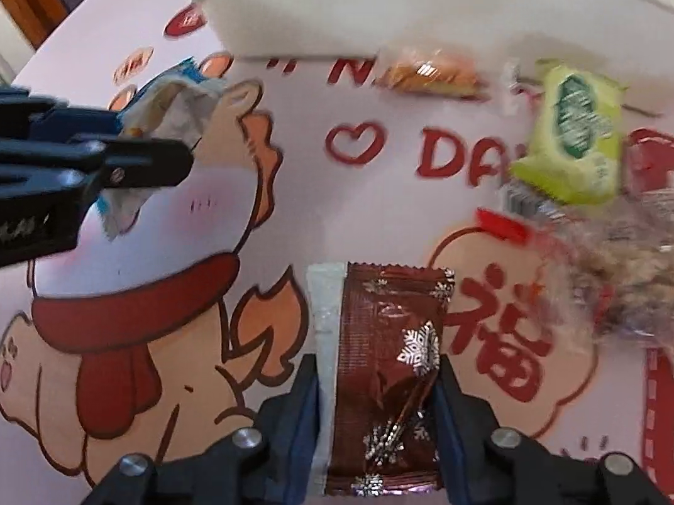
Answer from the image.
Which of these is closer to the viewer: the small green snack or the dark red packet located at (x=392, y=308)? The dark red packet.
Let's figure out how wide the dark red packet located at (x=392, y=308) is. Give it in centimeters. Around 2.7 cm.
